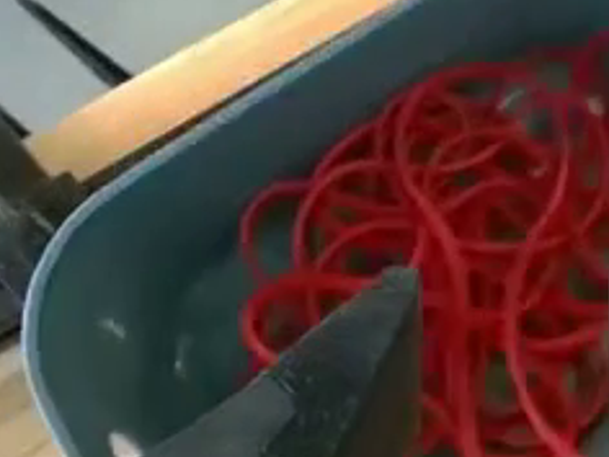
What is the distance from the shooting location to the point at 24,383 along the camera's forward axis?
0.210 m

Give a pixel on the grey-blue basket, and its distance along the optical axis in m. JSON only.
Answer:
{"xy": [135, 298], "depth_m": 0.184}

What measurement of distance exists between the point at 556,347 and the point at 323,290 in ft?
0.172

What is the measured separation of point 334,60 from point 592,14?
0.217 feet

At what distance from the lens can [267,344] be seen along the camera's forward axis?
0.617 feet

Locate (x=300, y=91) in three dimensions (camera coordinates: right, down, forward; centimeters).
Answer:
(0.0, -2.7, 16.7)

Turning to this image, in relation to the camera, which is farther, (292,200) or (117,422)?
(292,200)

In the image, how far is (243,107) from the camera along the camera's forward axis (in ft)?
0.533

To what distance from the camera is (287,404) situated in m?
0.071

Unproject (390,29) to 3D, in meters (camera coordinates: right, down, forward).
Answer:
(0.018, -0.040, 0.167)

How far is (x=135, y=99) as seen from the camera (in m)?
0.223

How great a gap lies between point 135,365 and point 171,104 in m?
0.072

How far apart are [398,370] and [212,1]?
115.8 centimetres

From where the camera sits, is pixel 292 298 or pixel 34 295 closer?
pixel 34 295

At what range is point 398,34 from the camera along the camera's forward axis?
0.556 ft

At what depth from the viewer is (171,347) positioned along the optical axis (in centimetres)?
19.7

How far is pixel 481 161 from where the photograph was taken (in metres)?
0.187
